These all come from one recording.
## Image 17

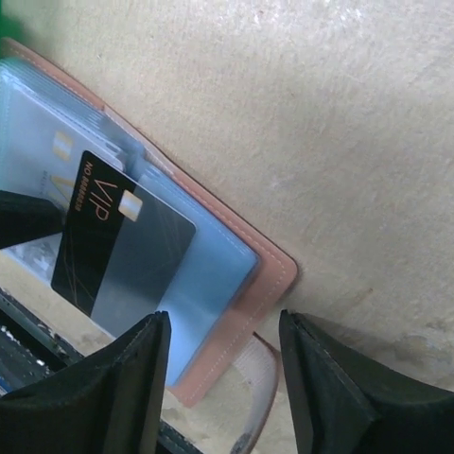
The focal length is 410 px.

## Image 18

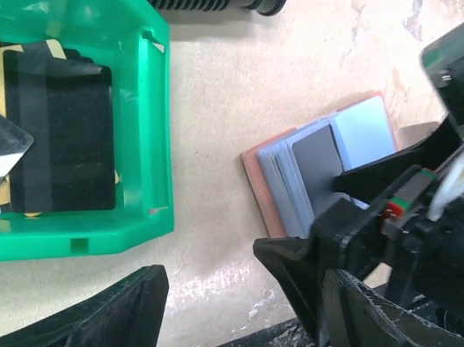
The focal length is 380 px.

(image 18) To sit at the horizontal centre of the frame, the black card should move right.
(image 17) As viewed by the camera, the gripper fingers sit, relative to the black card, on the right.
